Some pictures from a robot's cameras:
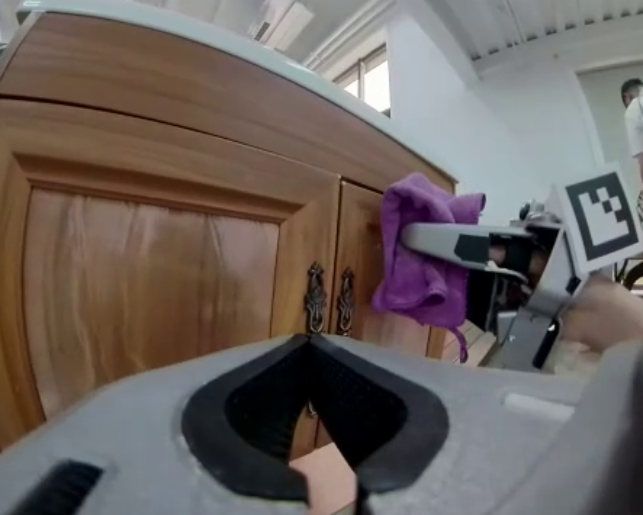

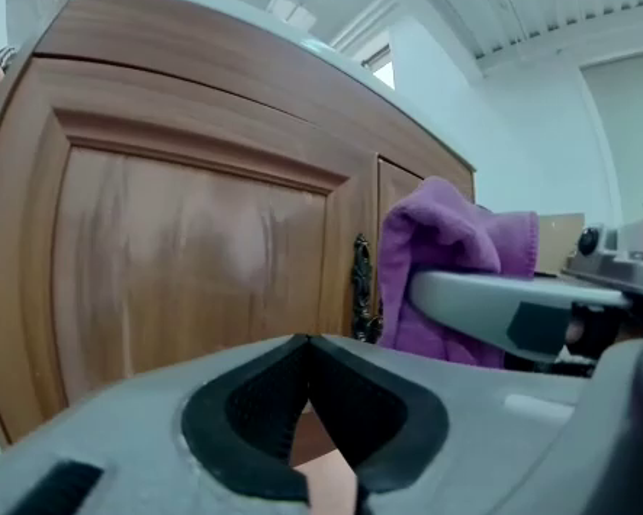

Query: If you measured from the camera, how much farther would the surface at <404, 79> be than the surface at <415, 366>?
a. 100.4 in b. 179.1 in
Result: a. 100.4 in
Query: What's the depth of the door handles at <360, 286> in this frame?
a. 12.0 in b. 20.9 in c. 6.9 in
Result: c. 6.9 in
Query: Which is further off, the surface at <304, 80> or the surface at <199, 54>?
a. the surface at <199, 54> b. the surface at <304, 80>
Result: b. the surface at <304, 80>
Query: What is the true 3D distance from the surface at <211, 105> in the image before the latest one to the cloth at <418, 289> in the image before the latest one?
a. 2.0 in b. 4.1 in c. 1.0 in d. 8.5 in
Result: d. 8.5 in
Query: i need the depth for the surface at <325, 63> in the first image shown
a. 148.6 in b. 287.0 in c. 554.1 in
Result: a. 148.6 in
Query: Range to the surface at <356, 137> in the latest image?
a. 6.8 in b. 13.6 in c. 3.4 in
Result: a. 6.8 in
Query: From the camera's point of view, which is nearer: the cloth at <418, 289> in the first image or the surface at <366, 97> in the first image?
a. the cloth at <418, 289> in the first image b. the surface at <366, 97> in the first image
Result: a. the cloth at <418, 289> in the first image
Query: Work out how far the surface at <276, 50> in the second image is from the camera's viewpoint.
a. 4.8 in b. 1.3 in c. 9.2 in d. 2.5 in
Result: a. 4.8 in
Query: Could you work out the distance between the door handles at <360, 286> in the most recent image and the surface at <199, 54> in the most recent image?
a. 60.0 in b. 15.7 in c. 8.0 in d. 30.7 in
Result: c. 8.0 in
